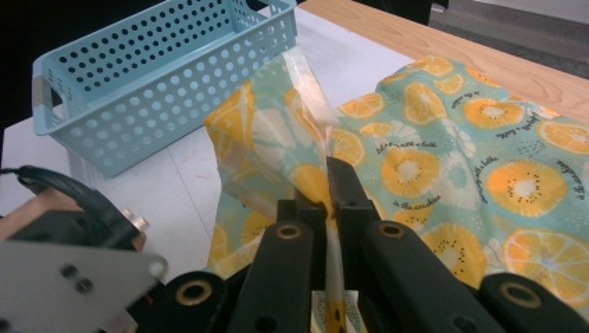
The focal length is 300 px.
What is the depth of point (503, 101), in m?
0.280
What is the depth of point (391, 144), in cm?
26.3
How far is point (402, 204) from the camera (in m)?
0.229
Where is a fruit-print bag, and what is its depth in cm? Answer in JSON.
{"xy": [467, 157], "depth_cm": 25.1}
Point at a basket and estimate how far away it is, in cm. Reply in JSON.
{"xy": [163, 93], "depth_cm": 30.9}
